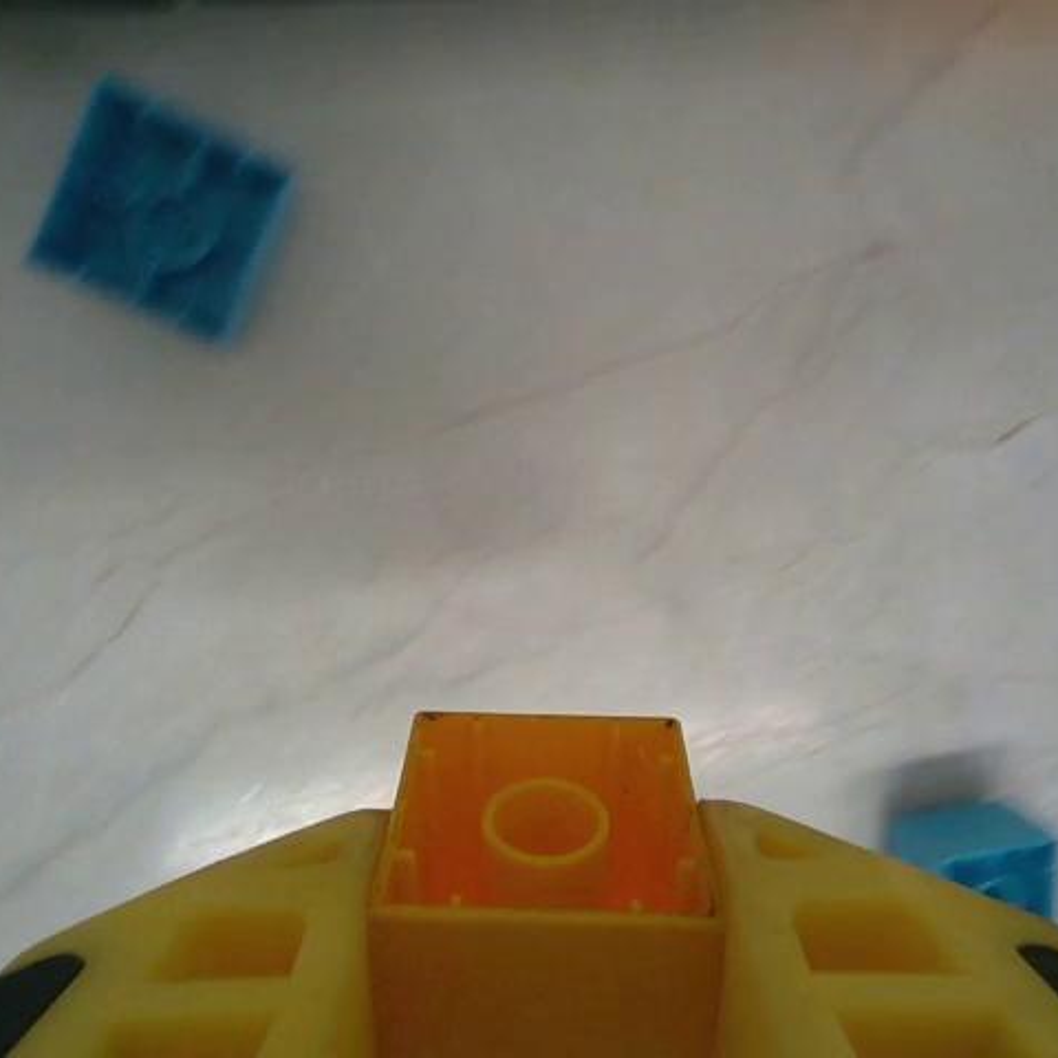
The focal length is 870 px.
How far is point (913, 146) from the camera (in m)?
0.183
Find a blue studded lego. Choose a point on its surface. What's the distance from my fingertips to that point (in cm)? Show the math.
Where the fingertips would meet: at (543, 859), depth ≈ 9.3 cm
Blue studded lego: at (164, 210), depth ≈ 14.4 cm
Forward = object depth − fingertip depth = 14.4 − 9.3 = 5.1 cm
Right of the fingertips ≈ -6.3 cm
Down from the fingertips ≈ -8.9 cm
Distance = √(forward² + right² + down²) = √(5.1² + (-6.3)² + (-8.9)²) = 12.0 cm
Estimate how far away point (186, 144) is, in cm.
14.0
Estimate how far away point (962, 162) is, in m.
0.186
